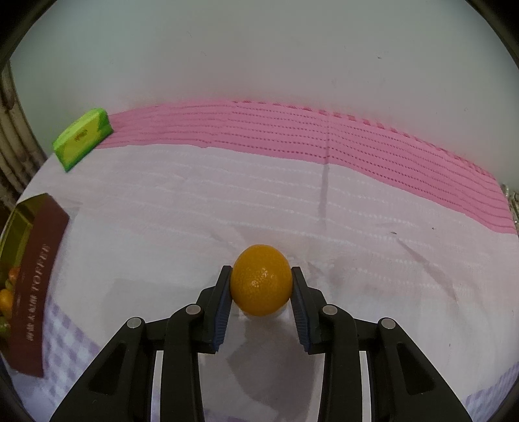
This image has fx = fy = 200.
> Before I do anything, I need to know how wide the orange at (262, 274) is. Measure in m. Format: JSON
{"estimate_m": 0.033}
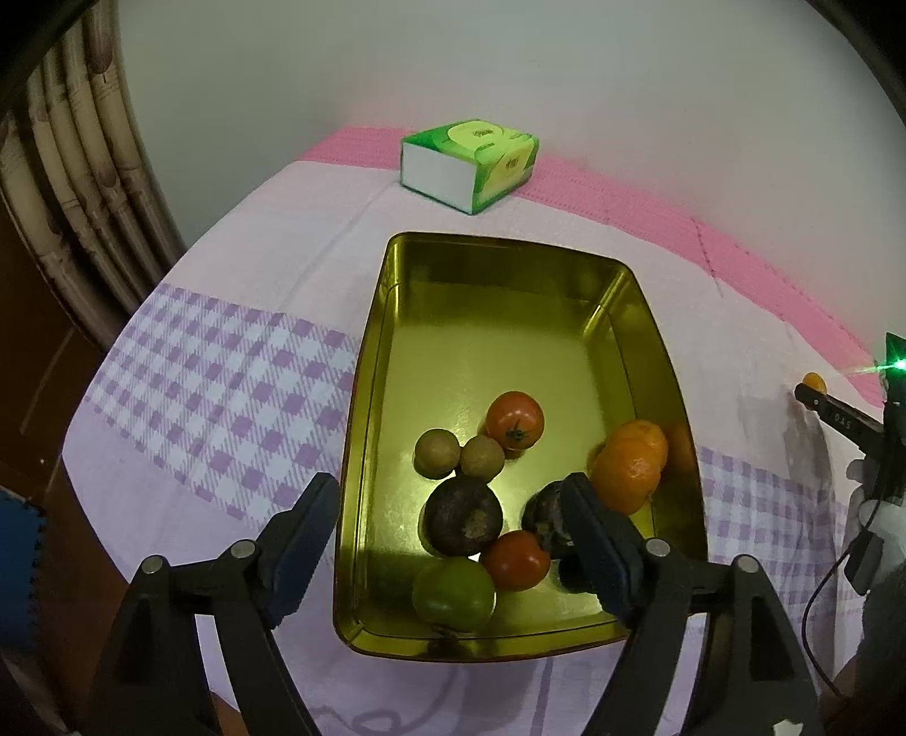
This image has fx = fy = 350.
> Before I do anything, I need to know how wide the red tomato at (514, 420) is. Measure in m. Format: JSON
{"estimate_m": 0.031}
